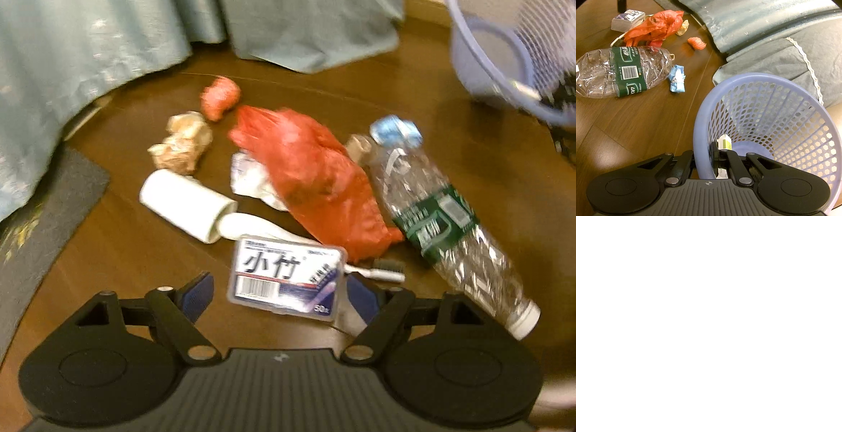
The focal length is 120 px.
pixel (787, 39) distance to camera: 347 mm
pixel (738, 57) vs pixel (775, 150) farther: Pixel (738, 57)
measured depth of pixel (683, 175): 60 mm
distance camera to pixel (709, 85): 370 mm
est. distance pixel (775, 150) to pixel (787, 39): 447 mm
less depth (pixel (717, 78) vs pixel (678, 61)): Pixel (678, 61)
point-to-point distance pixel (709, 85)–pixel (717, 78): 97 mm
